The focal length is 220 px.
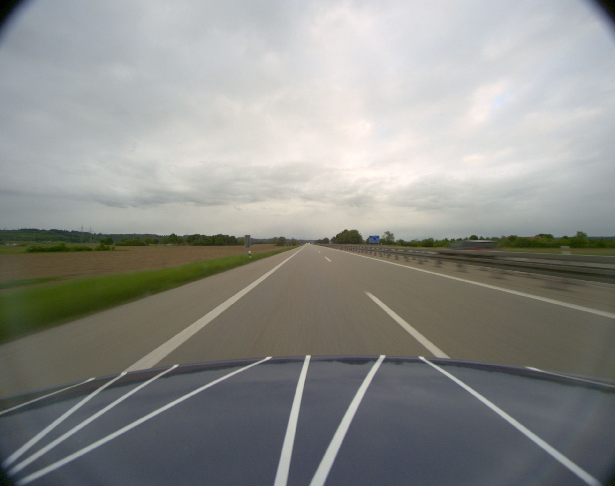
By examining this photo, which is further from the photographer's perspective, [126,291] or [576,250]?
[576,250]

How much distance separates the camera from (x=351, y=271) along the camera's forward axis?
1206 centimetres

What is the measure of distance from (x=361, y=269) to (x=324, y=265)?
11.7 ft

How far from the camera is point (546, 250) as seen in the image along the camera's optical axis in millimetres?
12013

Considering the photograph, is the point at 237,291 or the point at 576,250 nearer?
the point at 237,291

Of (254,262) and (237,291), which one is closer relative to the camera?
(237,291)

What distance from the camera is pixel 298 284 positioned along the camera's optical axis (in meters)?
9.03

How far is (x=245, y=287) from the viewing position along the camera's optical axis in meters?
8.62

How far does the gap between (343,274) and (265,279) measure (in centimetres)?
392

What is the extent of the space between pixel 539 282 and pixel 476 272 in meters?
2.70

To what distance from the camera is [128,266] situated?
2760 centimetres

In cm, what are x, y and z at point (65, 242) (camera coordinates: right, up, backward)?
(-7964, 19, -7311)

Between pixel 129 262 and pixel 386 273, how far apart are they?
38.6 m

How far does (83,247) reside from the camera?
76.2 m

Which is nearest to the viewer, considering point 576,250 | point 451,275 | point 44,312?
point 44,312

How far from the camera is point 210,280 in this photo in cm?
1079

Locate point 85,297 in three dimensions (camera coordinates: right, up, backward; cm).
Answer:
(-589, -145, -586)

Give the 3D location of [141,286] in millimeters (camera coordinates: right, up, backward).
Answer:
(-5738, -1515, -7620)

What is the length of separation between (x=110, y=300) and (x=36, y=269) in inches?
1273

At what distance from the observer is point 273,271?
44.6 feet

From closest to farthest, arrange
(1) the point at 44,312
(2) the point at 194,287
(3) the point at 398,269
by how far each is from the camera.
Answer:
(1) the point at 44,312
(2) the point at 194,287
(3) the point at 398,269

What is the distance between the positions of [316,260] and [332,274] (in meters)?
8.79

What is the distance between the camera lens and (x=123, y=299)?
6.59 metres
